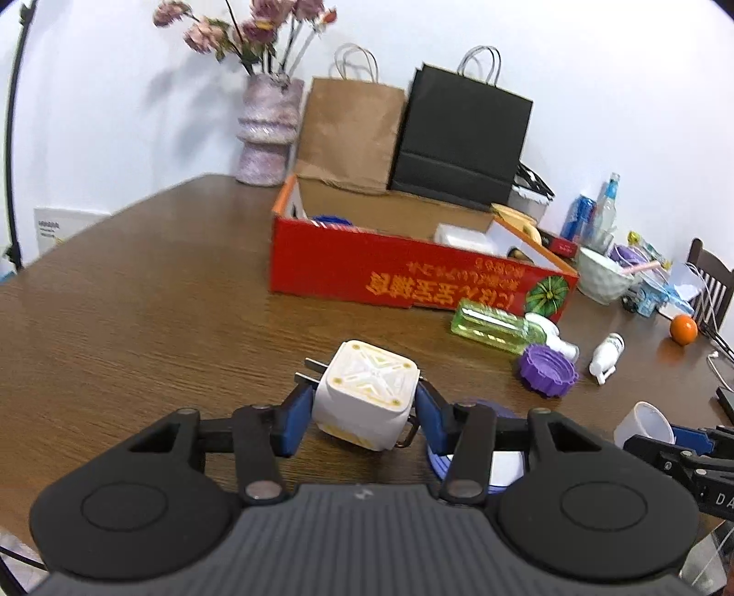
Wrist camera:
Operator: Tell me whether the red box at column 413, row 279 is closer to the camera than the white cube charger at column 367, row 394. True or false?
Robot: false
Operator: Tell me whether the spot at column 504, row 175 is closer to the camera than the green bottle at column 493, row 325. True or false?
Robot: false
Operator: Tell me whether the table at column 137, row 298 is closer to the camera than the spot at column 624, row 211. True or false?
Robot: true
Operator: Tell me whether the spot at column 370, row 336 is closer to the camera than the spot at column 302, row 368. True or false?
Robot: false
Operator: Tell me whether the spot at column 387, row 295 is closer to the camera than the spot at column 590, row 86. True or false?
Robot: true
